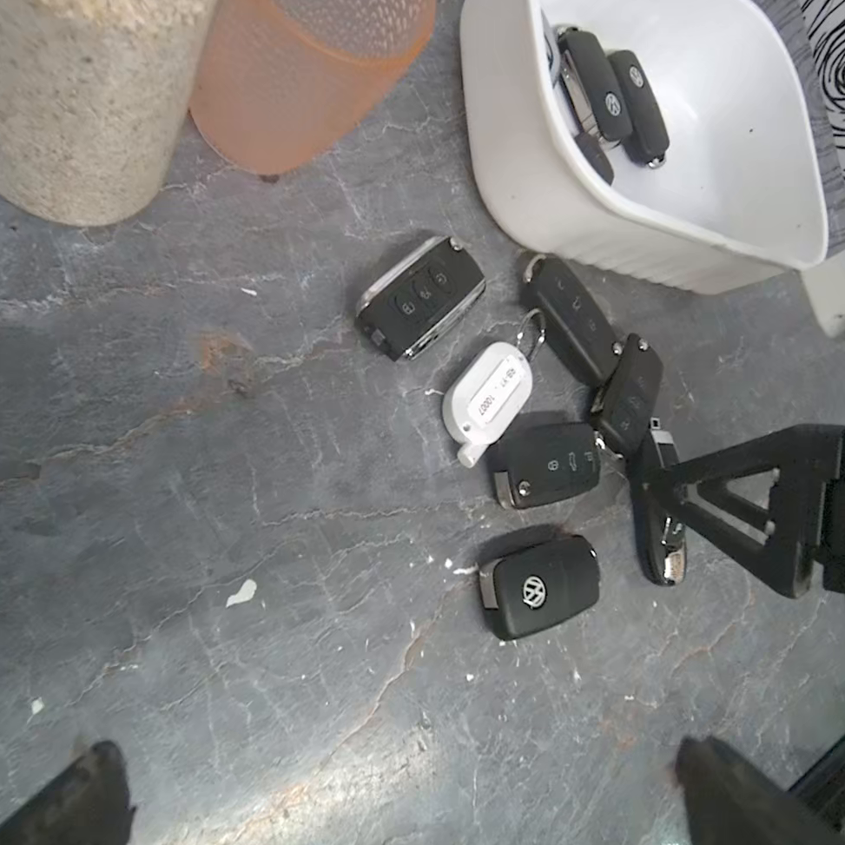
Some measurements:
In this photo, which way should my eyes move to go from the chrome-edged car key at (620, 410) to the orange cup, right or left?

left

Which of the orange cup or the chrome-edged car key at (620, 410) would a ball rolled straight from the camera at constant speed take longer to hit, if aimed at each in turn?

the chrome-edged car key

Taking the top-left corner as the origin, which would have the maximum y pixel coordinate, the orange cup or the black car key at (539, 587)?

the black car key

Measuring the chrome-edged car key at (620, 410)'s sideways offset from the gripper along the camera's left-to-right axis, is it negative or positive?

positive

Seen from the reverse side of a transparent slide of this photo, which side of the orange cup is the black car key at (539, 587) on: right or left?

left

